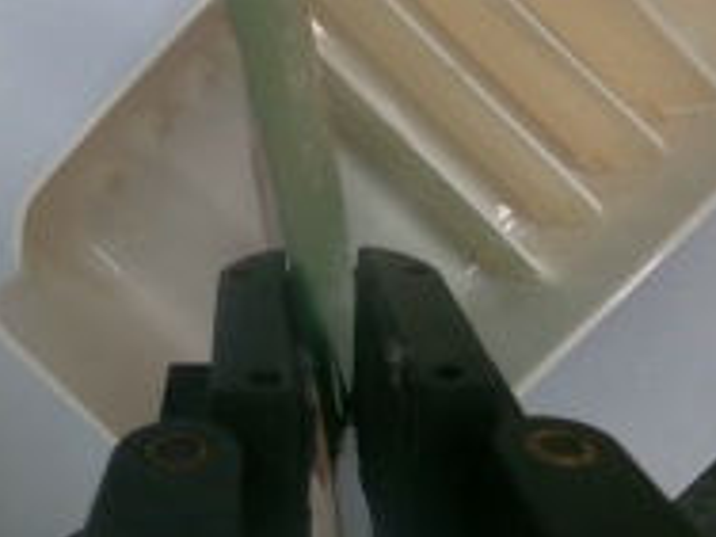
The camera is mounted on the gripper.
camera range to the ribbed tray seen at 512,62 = 11.5 inches
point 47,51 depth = 11.6 inches
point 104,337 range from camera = 10.9 inches
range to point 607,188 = 11.3 inches
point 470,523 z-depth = 3.2 inches
